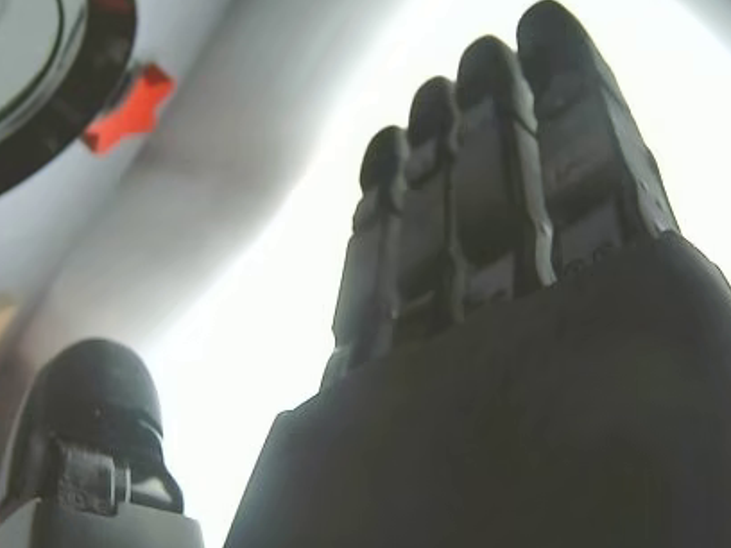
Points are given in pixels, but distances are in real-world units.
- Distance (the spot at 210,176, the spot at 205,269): 7.1 cm
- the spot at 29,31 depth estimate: 25.1 cm
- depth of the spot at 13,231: 37.0 cm
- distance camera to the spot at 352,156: 38.6 cm
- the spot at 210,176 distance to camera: 41.5 cm
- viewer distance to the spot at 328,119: 37.9 cm
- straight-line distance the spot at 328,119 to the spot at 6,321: 27.3 cm
